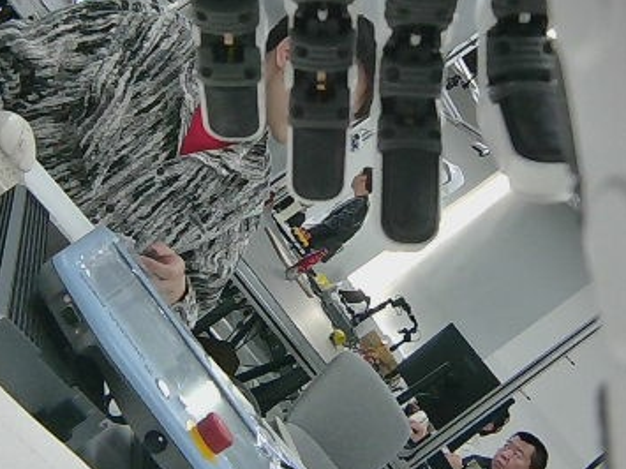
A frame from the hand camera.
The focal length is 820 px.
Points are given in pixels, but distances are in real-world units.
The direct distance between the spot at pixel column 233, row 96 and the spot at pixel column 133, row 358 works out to 429 mm.
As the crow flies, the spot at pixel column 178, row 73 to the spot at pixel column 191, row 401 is 734 mm.
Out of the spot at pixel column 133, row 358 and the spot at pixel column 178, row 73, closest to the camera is the spot at pixel column 133, row 358.
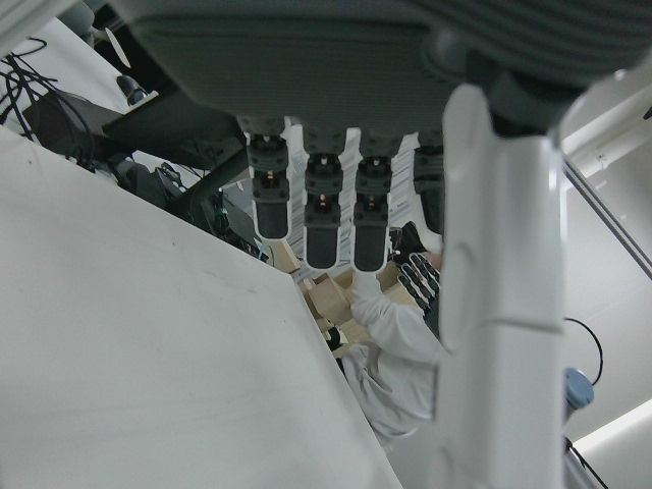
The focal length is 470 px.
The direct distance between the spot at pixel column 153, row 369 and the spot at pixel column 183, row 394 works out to 59 mm.
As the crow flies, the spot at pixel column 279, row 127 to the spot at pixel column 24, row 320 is 405 mm.
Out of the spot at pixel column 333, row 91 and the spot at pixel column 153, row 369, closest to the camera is the spot at pixel column 333, row 91.
